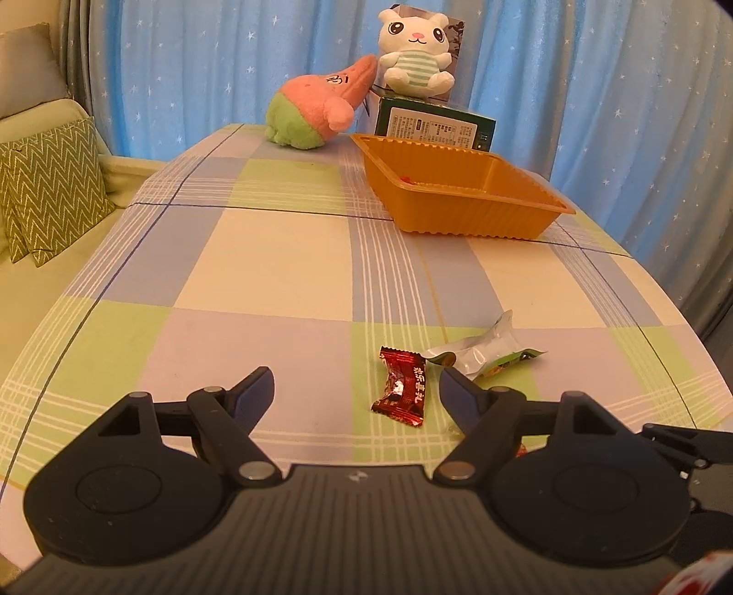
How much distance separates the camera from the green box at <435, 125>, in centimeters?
Depth: 51.0 centimeters.
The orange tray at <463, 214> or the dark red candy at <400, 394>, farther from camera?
I'd go with the orange tray.
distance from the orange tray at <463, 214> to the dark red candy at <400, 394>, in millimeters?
243 millimeters
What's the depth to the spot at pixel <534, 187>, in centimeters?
Looks like 45.6 centimeters.
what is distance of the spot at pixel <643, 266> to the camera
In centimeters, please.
The camera is 90.5 centimeters from the spot at pixel <643, 266>.
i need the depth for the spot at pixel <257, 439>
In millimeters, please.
Maybe 183 millimeters.
